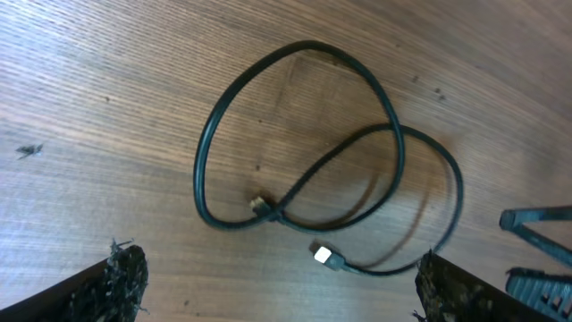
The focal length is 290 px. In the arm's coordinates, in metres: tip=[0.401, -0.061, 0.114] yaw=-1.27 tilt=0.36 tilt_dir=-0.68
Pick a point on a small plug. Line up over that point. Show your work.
Small plug: at (326, 256)
Where the gripper would land: (233, 165)
Offset right in the image ≈ 0.077 m
Offset up in the image ≈ -0.087 m
Image right, in the arm's axes = (cos(yaw), sin(yaw)) = (cos(-1.27), sin(-1.27)) = (0.296, -0.955)
Image up, in the arm's axes = (-sin(yaw), cos(yaw)) = (0.955, 0.296)
Move = offset right × image right + offset up × image up = 0.077 × (0.296, -0.955) + (-0.087) × (0.955, 0.296) = (-0.060, -0.099) m
New position = tip + move = (0.401, -0.061) + (-0.060, -0.099) = (0.341, -0.160) m
Distance to move = √((-0.060)² + (-0.099)²) = 0.116 m
Lined up before moving (within 0.02 m)? 0.116 ≥ 0.02, so no
